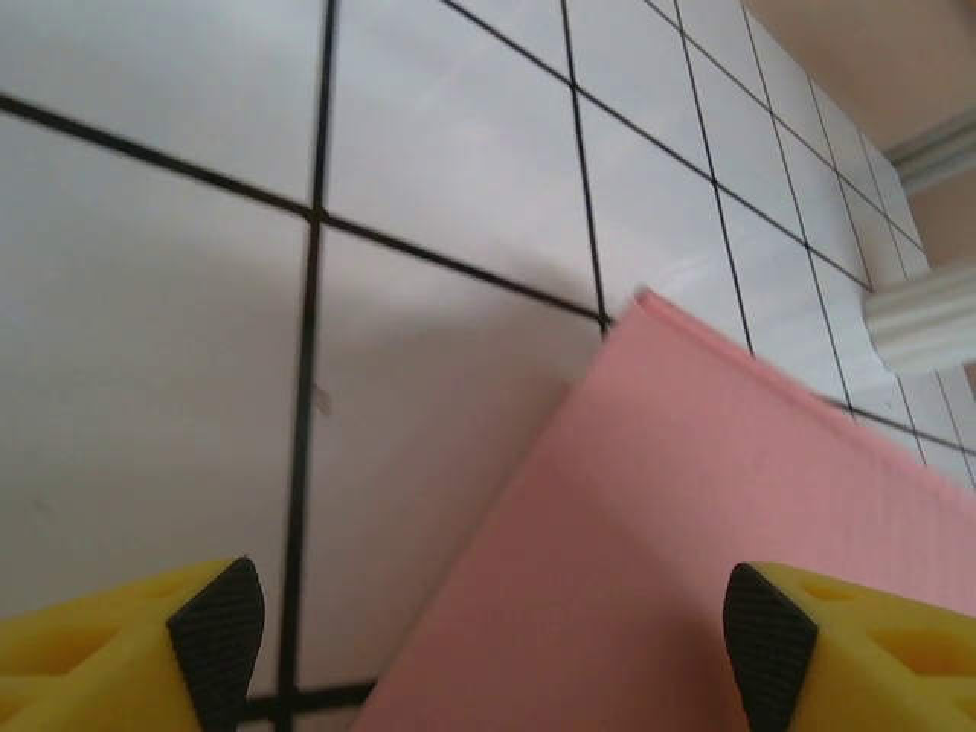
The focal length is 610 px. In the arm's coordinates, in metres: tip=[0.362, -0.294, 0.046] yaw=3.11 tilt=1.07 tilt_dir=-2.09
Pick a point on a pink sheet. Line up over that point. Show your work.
Pink sheet: at (642, 461)
Spot straight below the gripper: (370, 600)
Gap right in the picture ~ 0.035 m
Gap up in the picture ~ 0.026 m
Picture right, in the arm's axes = (cos(yaw), sin(yaw)) = (cos(3.11), sin(3.11)) = (-1.000, 0.032)
Picture up, in the arm's axes = (-sin(yaw), cos(yaw)) = (-0.032, -1.000)
Move = gap right * picture right + gap up * picture up = 0.035 * (-1.000, 0.032) + 0.026 * (-0.032, -1.000) = (-0.036, -0.025) m
Goal = tip + move = (0.362, -0.294) + (-0.036, -0.025) = (0.326, -0.319) m
Length of the move = sqrt((-0.036)**2 + (-0.025)**2) = 0.044 m
Lined up already (within 0.02 m)? 0.044 >= 0.02, so no
